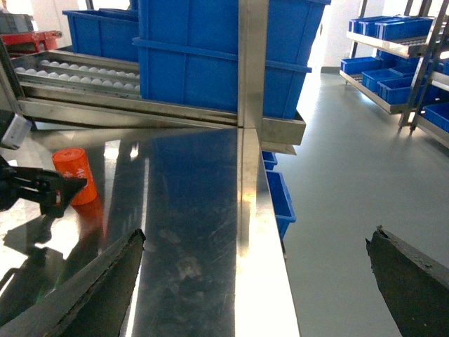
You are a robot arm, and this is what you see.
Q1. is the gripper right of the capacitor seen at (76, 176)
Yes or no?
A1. Yes.

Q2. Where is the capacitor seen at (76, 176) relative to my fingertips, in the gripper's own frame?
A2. 24.7 cm left, 14.7 cm down, 29.2 cm forward.

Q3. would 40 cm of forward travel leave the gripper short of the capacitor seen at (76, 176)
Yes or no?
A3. No.

